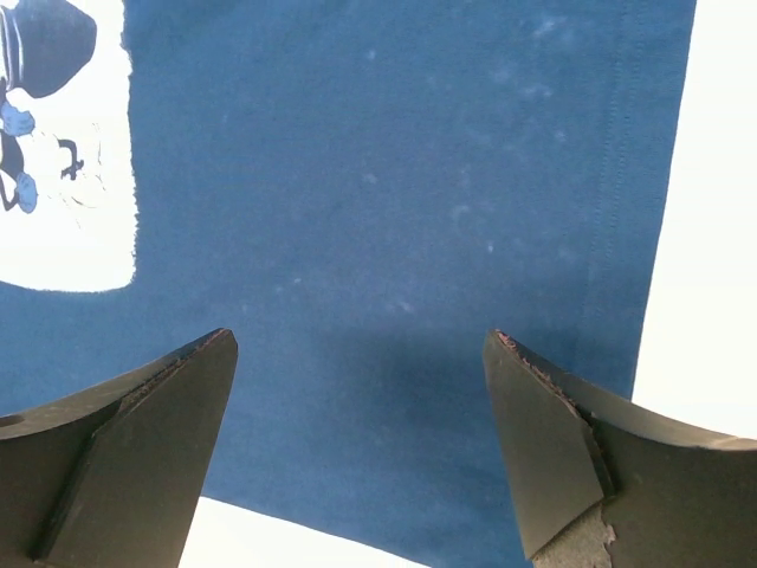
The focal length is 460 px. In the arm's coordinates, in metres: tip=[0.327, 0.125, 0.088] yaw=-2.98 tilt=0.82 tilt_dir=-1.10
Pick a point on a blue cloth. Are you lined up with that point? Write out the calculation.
Blue cloth: pixel (380, 182)
Spot straight below the gripper: (414, 306)
Error right in the image ~ -0.017 m
Error up in the image ~ 0.057 m
Image right, in the arm's axes = (cos(yaw), sin(yaw)) = (cos(-2.98), sin(-2.98)) = (-0.987, -0.161)
Image up, in the arm's axes = (-sin(yaw), cos(yaw)) = (0.161, -0.987)
Move = error right * image right + error up * image up = -0.017 * (-0.987, -0.161) + 0.057 * (0.161, -0.987) = (0.026, -0.054) m
New position = tip + move = (0.327, 0.125) + (0.026, -0.054) = (0.353, 0.071) m
Length of the move = sqrt(0.026**2 + (-0.054)**2) = 0.060 m
Lined up (within 0.02 m)? 0.060 >= 0.02, so no
